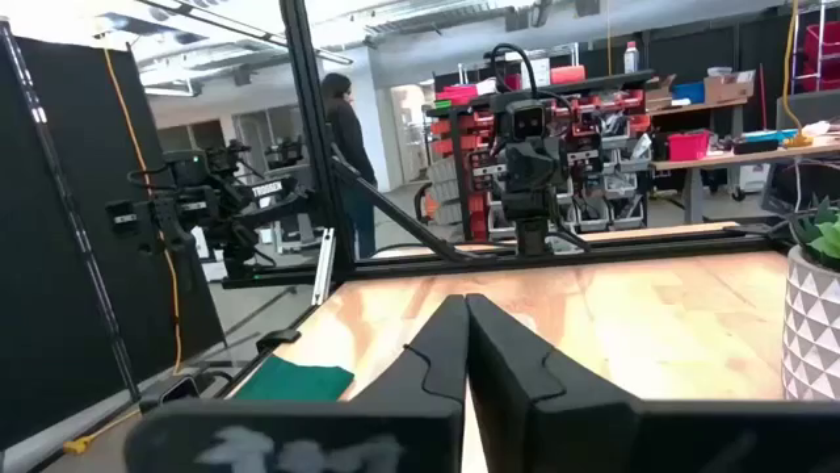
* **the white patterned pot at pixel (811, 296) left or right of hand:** Right.
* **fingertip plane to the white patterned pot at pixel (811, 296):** 17 cm.
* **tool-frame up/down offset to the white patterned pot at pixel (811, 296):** 9 cm down.
